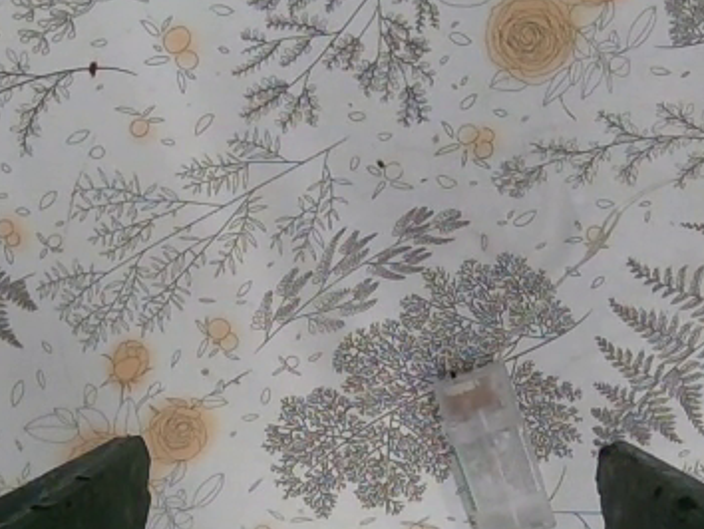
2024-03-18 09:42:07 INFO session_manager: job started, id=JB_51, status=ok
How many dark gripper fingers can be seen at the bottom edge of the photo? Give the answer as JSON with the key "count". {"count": 2}
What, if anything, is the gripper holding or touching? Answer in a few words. Nothing
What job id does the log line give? The job id in the log line is JB_51.
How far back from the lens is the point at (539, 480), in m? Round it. approximately 0.33 m
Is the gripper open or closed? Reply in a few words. It is open
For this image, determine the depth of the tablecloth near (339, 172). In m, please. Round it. approximately 0.36 m
